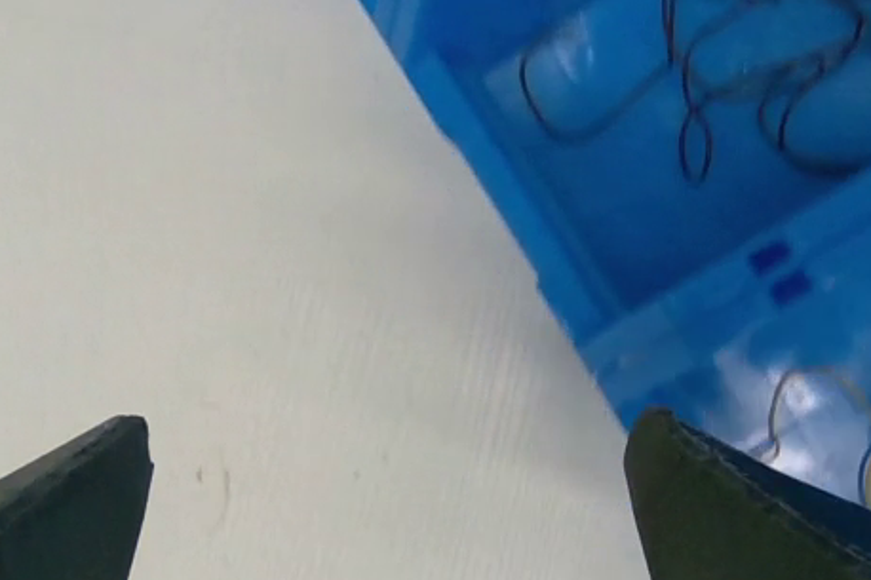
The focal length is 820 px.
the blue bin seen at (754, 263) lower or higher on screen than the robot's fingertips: higher
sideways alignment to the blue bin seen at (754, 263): 0.104 m right
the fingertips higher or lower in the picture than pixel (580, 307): lower
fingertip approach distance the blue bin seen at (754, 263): 0.075 m
